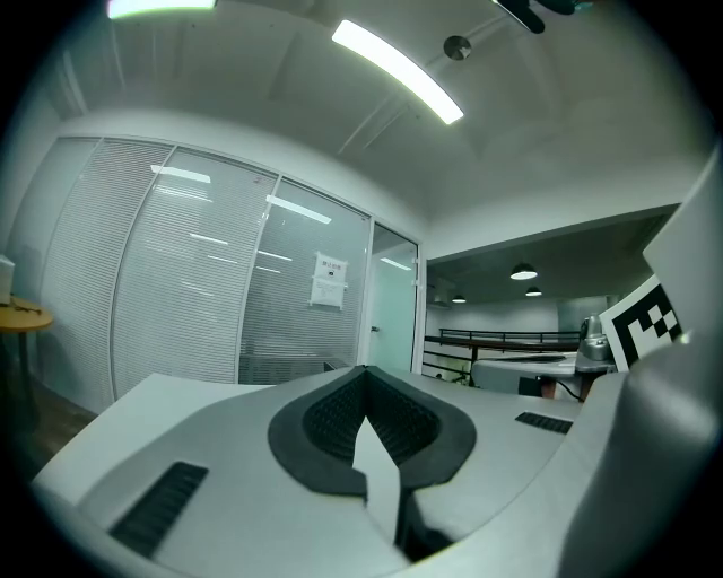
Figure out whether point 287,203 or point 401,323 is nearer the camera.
point 287,203

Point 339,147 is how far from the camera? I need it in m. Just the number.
1.85

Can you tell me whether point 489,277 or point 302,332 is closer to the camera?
point 302,332

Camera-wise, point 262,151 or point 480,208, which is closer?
point 262,151

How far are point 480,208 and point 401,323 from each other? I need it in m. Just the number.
2.13

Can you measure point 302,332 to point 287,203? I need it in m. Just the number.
1.23

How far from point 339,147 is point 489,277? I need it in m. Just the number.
5.77

